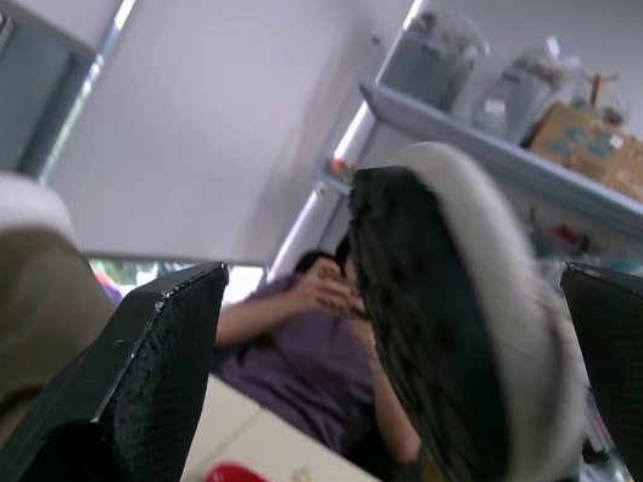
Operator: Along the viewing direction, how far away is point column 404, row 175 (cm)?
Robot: approximately 10.1 centimeters
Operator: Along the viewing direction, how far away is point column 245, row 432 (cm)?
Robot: approximately 69.1 centimeters
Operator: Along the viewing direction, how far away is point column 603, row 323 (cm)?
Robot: approximately 8.3 centimeters
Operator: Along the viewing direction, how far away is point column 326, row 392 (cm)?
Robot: approximately 104.6 centimeters
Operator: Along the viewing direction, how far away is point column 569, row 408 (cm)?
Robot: approximately 9.0 centimeters
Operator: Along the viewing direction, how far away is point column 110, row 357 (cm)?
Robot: approximately 6.4 centimeters
